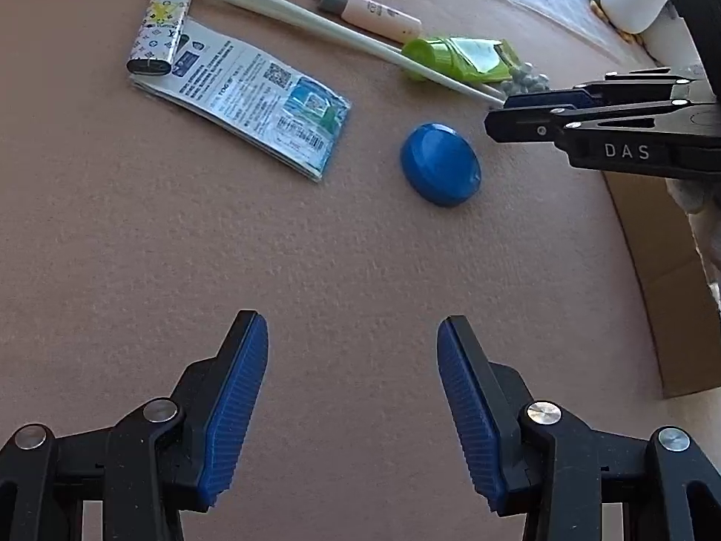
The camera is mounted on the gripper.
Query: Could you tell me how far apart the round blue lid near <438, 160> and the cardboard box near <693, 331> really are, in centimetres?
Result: Roughly 24.4 centimetres in a straight line.
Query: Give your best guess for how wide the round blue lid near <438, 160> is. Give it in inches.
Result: Roughly 1.9 inches.
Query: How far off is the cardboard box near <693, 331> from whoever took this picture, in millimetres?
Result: Approximately 267 millimetres.
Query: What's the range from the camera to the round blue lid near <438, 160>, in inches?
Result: Roughly 9.9 inches from the viewpoint.
